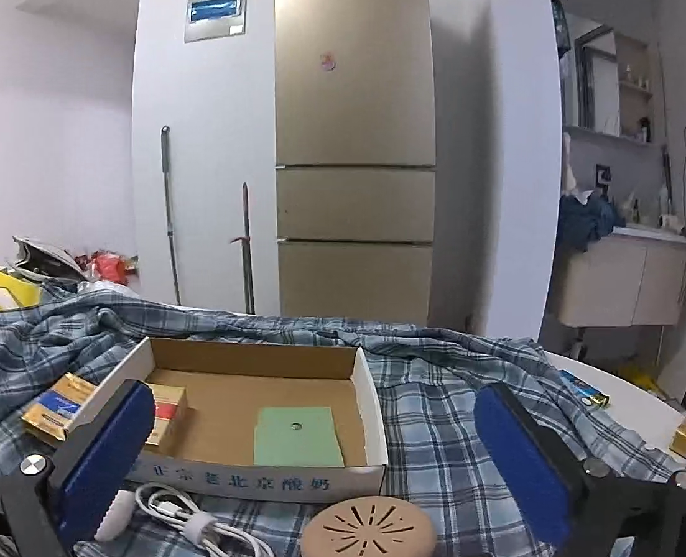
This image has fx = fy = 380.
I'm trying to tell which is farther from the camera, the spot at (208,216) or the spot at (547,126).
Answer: Looks like the spot at (208,216).
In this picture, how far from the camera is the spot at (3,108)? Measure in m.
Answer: Its depth is about 1.71 m.
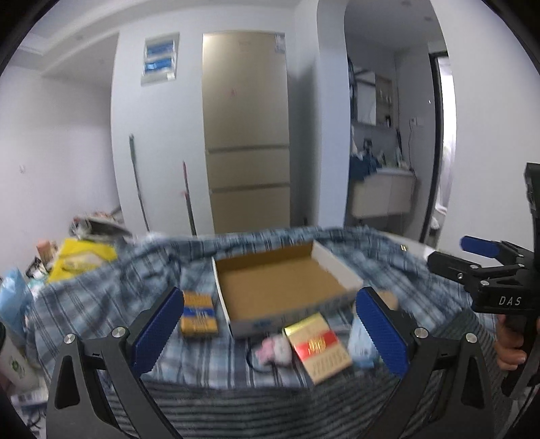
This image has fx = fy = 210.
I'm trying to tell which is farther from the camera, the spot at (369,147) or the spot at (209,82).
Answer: Looks like the spot at (369,147).
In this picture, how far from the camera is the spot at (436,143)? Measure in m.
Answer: Its depth is about 1.41 m.
